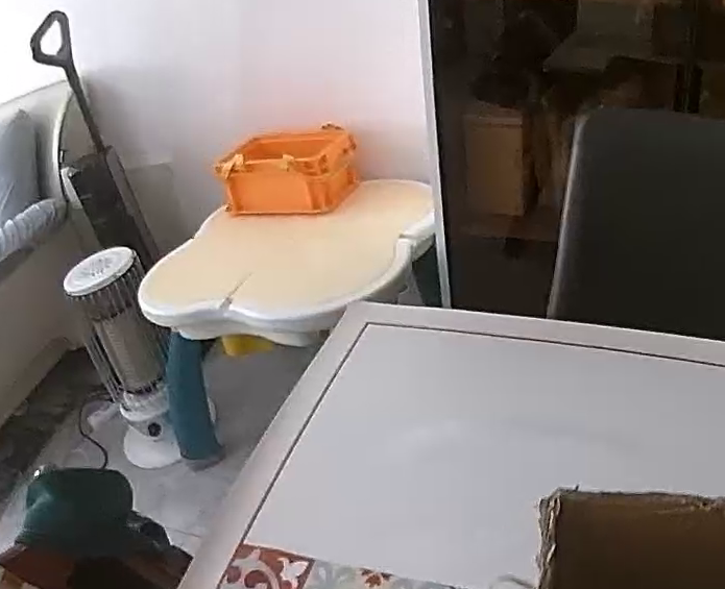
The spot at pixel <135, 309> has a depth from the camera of 145.6 cm.
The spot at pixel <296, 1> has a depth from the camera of 145.5 cm.
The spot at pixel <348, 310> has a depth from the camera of 66.3 cm.
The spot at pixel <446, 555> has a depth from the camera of 39.3 cm.
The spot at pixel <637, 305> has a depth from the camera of 79.9 cm.
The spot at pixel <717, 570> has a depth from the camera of 23.1 cm.
